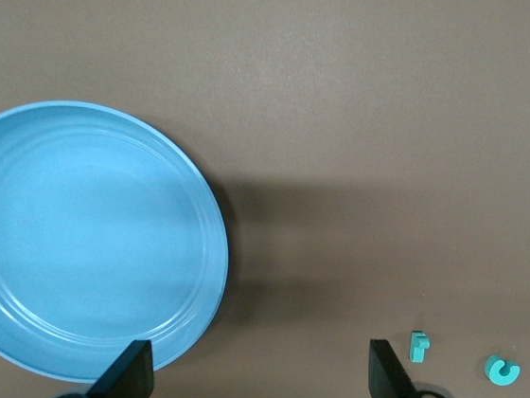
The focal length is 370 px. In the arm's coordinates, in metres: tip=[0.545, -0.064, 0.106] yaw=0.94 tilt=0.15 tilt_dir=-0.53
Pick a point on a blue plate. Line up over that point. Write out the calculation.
Blue plate: pixel (104, 242)
Spot straight below the gripper: (268, 255)
Gap right in the picture: about -0.119 m
Gap up in the picture: about 0.016 m
Picture right, in the arm's axes = (cos(yaw), sin(yaw)) = (cos(0.94), sin(0.94)) = (0.590, 0.808)
Picture up, in the arm's axes = (-sin(yaw), cos(yaw)) = (-0.808, 0.590)
Move = gap right * picture right + gap up * picture up = -0.119 * (0.590, 0.808) + 0.016 * (-0.808, 0.590) = (-0.083, -0.087) m
New position = tip + move = (0.545, -0.064) + (-0.083, -0.087) = (0.462, -0.151) m
Length of the move = sqrt((-0.083)^2 + (-0.087)^2) = 0.120 m
Lined up already (within 0.02 m)? 0.120 >= 0.02, so no
